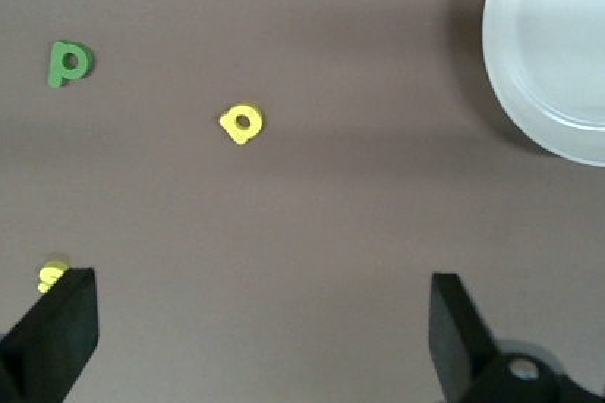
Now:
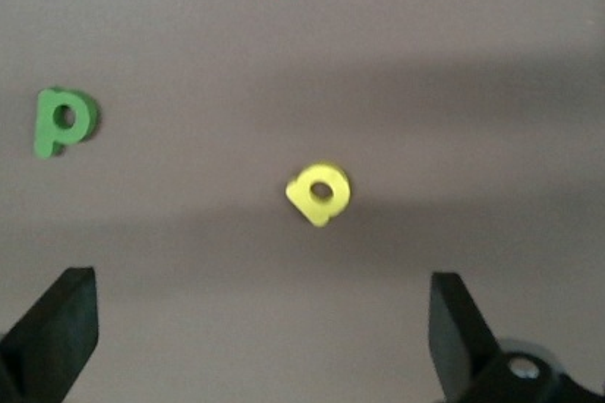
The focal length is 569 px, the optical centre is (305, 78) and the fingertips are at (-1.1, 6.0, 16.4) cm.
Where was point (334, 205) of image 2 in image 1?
[251, 131]
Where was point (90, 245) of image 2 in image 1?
[83, 149]
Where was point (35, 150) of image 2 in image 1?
[49, 81]
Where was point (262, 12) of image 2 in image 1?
[209, 1]
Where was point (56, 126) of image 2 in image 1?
[64, 67]
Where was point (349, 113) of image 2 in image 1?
[264, 71]
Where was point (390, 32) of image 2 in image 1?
[295, 20]
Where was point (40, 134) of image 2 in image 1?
[52, 71]
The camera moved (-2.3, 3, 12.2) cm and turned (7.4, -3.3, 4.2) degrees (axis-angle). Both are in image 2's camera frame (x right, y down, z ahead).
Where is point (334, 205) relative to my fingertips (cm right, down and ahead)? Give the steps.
Match in image 1: (251, 131)
Lens distortion: small
With the camera's turn undone = (251, 131) rotated by (-7.4, 3.3, -4.2) degrees = (290, 209)
Parallax in x = 290 - 334 = -44 px
Pixels from centre = 290 - 305 = -15 px
Depth = (focal length · move right - pixels from centre · move ahead) / parallax = (569 · (-2.3) - (-15) · 12.2) / (-44) = (-1308.7 - (-183)) / (-44) = -1125.7 / (-44) = 25.6 cm
Right of the camera = (x - centre x) · depth / focal length = (334 - 305) · 25.6 / 569 = 1.3 cm
Down from the camera = (y - centre y) · depth / focal length = (205 - 78) · 25.6 / 569 = 5.7 cm
Offset = (right, down, depth) - fingertips = (1.3, 5.7, 25.6) - (-1.1, 6.0, 16.4) = (2.4, -0.3, 9.2) cm
If I closed now, would that point be between the fingertips? no
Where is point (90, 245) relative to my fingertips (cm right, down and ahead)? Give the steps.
Match in image 1: (83, 149)
Lens distortion: small
With the camera's turn undone = (83, 149) rotated by (-7.4, 3.3, -4.2) degrees = (123, 238)
Parallax in x = 123 - 90 = 33 px
Pixels from centre = 123 - 305 = -182 px
Depth = (focal length · move right - pixels from centre · move ahead) / parallax = (569 · (-2.3) - (-182) · 12.2) / 33 = (-1308.7 - (-2220.4)) / 33 = 911.7 / 33 = 27.6 cm
Right of the camera = (x - centre x) · depth / focal length = (90 - 305) · 27.6 / 569 = -10.4 cm
Down from the camera = (y - centre y) · depth / focal length = (245 - 78) · 27.6 / 569 = 8.1 cm
Offset = (right, down, depth) - fingertips = (-10.4, 8.1, 27.6) - (-1.1, 6.0, 16.4) = (-9.3, 2.1, 11.2) cm
If I closed now, would that point be between the fingertips? no
